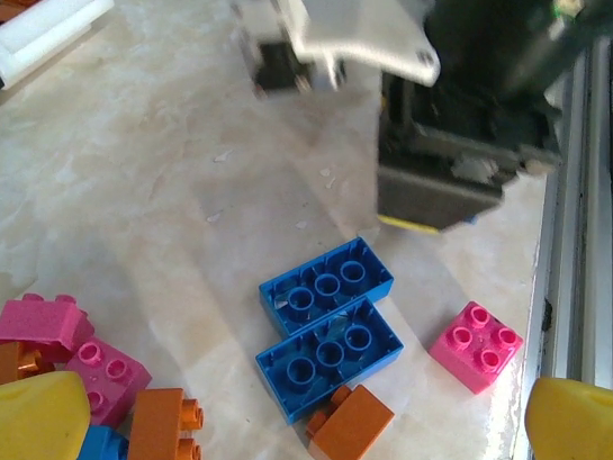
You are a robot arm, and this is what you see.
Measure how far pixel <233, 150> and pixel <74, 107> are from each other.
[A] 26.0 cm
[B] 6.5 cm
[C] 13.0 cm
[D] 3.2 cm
C
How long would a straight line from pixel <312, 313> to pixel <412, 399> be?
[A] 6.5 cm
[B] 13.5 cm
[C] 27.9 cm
A
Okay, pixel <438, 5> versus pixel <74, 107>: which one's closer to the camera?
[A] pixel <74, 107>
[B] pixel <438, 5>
B
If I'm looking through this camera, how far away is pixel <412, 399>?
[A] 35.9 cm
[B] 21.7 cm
B
